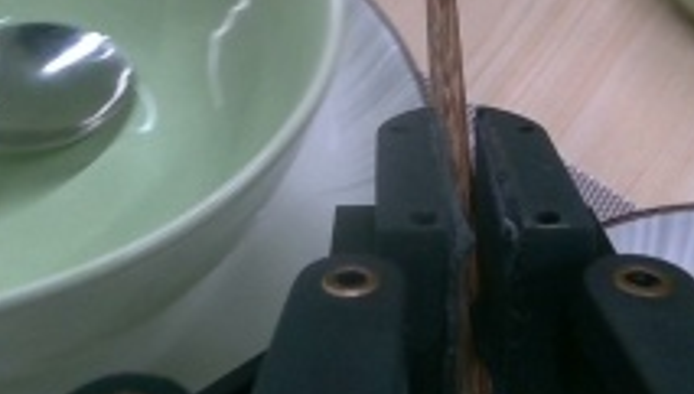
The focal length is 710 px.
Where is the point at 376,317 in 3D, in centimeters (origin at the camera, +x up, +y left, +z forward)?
(-1.1, -0.3, 6.5)

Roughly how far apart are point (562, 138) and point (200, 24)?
0.364 feet

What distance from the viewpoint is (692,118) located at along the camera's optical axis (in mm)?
221

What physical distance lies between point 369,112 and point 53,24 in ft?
0.265

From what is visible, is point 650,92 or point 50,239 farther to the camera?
point 650,92

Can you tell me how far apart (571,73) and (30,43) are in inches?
6.28

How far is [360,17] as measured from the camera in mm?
180

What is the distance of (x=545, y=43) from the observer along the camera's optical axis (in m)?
0.231

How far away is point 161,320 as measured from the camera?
0.160 metres

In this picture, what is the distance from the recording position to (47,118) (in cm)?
17.0

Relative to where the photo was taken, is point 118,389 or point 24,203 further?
point 24,203

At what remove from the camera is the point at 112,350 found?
0.499 feet

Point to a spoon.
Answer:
(14, 83)

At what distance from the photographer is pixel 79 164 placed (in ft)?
0.585

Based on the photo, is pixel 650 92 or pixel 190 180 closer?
pixel 190 180

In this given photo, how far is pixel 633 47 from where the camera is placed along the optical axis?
9.31 inches

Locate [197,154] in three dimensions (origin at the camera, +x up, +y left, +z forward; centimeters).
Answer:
(1.1, 3.7, 17.8)

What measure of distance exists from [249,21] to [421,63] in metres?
0.080
